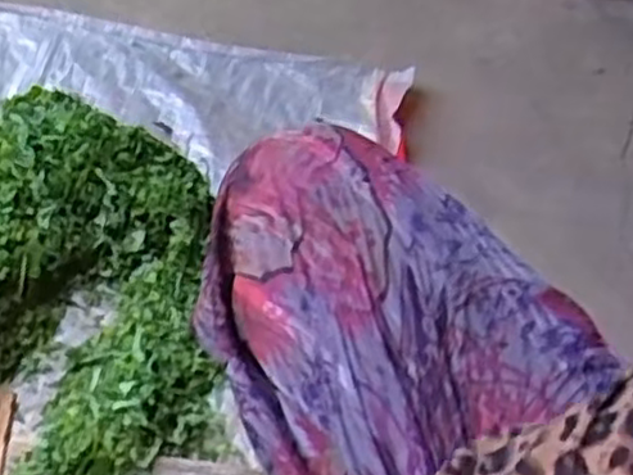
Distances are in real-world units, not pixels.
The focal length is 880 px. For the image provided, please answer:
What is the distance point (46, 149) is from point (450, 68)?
63.4 centimetres

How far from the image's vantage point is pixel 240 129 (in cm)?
103.4

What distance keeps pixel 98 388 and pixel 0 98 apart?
38.3 centimetres

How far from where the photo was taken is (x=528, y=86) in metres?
1.234

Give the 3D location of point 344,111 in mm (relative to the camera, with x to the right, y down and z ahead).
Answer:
(35, -158, 1096)

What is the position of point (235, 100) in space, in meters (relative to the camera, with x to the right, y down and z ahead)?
(-0.100, -0.169, 1.073)

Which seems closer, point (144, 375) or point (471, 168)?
point (144, 375)

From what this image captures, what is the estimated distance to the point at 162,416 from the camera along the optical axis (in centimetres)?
76.9

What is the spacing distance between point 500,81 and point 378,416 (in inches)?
33.52

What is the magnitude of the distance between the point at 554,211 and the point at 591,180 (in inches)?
3.59

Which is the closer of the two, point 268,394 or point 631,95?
point 268,394

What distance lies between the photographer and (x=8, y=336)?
78.7 cm

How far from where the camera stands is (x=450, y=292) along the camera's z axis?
1.567 feet

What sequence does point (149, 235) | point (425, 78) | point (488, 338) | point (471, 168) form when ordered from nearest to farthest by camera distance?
point (488, 338)
point (149, 235)
point (471, 168)
point (425, 78)

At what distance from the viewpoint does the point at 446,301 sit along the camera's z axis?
1.565ft

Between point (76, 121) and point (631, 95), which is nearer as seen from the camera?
point (76, 121)

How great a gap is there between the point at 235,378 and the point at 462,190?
1.977ft

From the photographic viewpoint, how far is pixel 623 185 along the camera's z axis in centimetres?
113.0

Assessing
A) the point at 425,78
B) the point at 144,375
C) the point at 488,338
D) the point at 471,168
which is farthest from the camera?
the point at 425,78

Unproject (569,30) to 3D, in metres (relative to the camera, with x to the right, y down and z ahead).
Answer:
(0.368, -0.306, 1.316)

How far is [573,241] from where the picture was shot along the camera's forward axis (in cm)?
104.4

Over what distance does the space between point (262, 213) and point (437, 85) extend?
2.604 ft

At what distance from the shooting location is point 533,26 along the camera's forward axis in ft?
4.323
